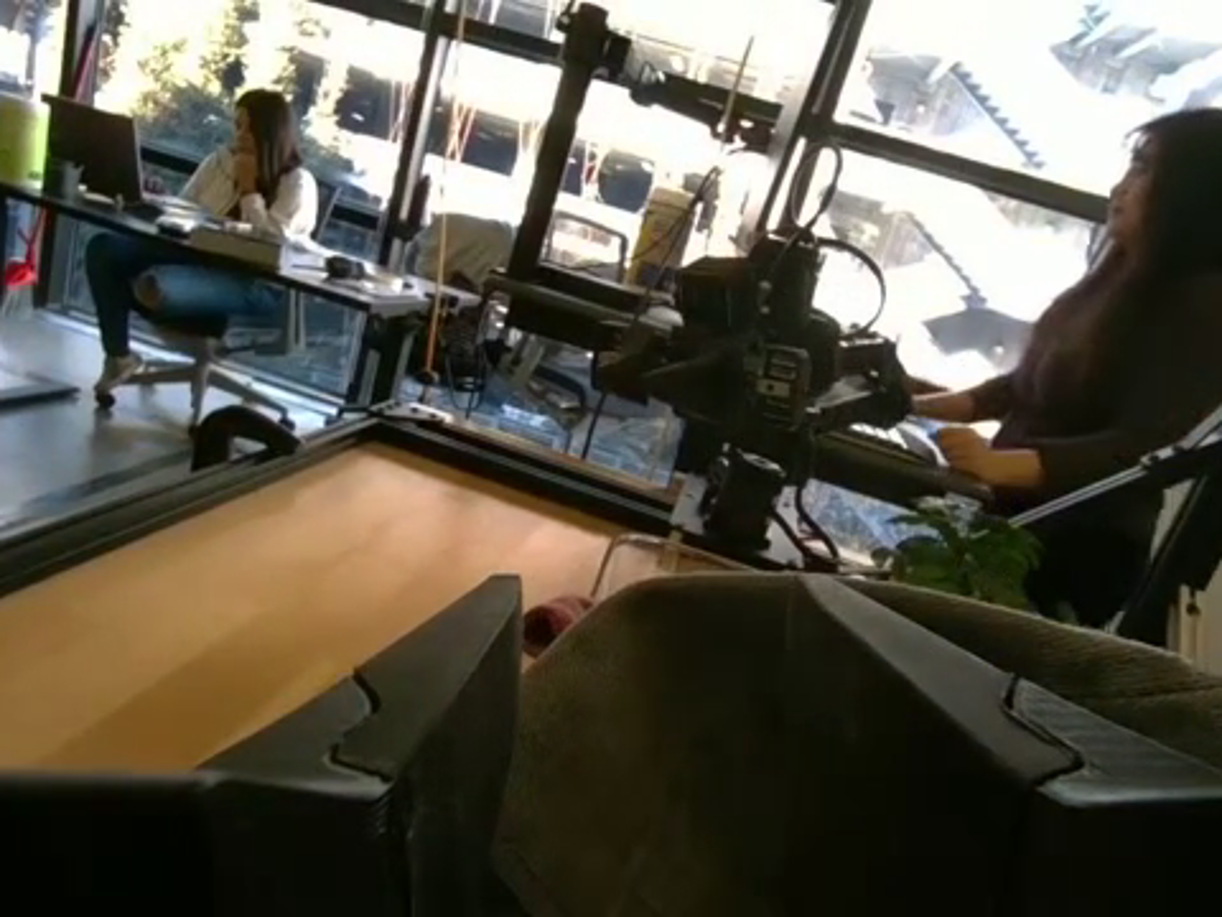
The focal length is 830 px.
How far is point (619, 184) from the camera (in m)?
1.434
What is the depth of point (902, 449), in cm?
117.5
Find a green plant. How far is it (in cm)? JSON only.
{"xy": [968, 556], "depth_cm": 59.5}
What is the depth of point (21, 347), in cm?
315.4
